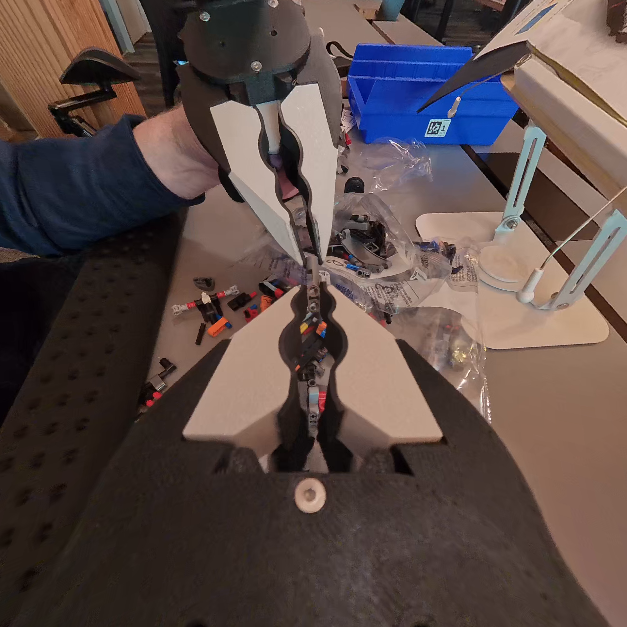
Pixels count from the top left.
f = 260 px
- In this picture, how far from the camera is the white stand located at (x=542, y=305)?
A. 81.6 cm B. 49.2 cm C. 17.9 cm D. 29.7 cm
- D. 29.7 cm
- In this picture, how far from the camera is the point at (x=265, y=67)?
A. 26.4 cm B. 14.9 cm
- B. 14.9 cm
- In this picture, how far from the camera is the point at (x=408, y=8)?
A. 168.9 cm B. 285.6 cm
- B. 285.6 cm
